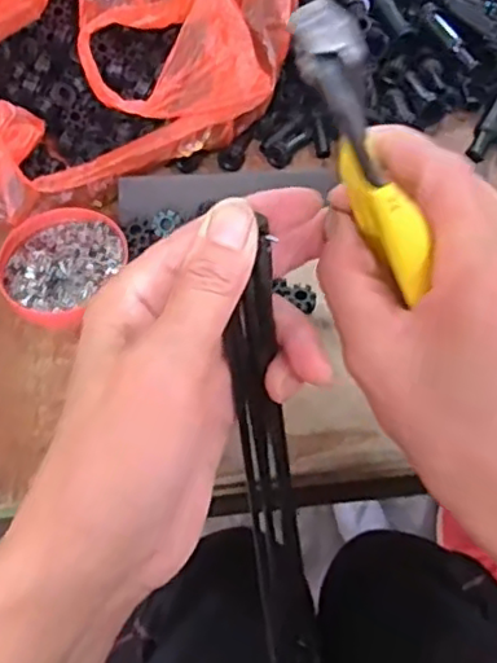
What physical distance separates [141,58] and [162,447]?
1.311 feet

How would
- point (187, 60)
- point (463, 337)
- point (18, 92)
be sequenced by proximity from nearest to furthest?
point (463, 337)
point (187, 60)
point (18, 92)

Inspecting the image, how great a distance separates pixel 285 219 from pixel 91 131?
296 mm

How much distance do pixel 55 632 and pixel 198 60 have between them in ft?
1.14

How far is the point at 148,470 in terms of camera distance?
22.1 cm

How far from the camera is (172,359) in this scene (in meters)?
0.22

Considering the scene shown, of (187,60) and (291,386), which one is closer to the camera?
(291,386)

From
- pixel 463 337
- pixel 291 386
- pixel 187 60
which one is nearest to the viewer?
pixel 463 337

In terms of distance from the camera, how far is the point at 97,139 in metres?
0.52

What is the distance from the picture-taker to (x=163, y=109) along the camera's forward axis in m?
0.47

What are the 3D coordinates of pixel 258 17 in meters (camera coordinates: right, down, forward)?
(0.007, -0.216, 0.490)

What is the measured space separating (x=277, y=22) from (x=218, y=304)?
344mm

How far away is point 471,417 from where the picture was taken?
243mm

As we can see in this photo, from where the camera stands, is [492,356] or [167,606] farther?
[167,606]

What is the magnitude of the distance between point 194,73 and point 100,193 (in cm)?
10.2

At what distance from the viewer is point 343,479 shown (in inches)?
16.13

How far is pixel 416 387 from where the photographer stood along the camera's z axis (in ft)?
0.81

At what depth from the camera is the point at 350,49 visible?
0.631 feet

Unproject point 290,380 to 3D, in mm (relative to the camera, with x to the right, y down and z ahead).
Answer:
(15, 16, 270)

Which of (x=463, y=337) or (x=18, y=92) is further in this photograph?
(x=18, y=92)

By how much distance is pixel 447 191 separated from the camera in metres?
0.23

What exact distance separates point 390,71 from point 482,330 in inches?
14.06

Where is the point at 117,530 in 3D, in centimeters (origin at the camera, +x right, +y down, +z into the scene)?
(-3.8, 5.6, 22.3)
